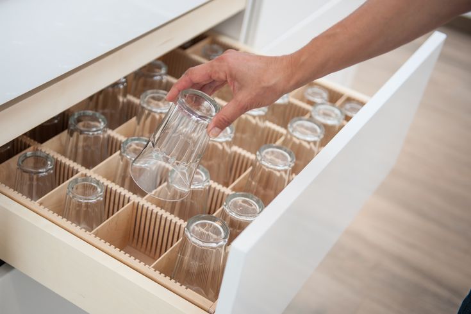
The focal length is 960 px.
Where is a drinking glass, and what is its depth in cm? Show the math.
Position in the image: (175, 147)
Edge pixels: (152, 196), (204, 93)
Size in pixels = sqrt((204 - 152)^2 + (196 - 93)^2) = 115 px
Actual size: about 11.5 cm
Distance from the camera = focal length * actual size / size in pixels = 960 * 11.5 / 115 = 96.0 cm
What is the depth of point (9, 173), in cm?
106.6
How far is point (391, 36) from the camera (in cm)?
94.2
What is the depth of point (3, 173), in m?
1.060
